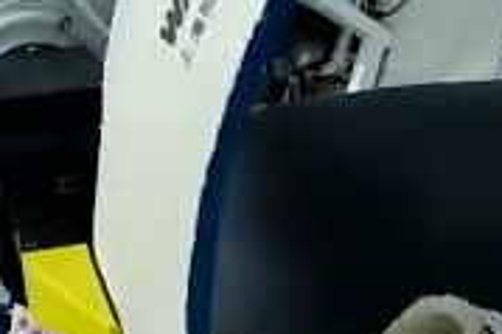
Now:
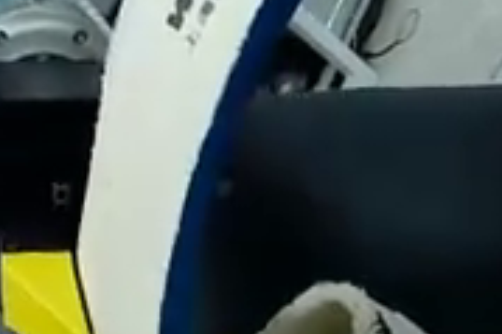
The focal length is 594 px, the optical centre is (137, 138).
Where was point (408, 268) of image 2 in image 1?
[486, 262]
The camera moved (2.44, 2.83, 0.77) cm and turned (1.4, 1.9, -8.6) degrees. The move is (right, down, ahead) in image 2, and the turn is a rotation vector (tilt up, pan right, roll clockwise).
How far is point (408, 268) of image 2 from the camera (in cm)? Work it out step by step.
Same point in image 1: (486, 262)
Lens distortion: too large to triangulate
Depth ≈ 21.4 cm
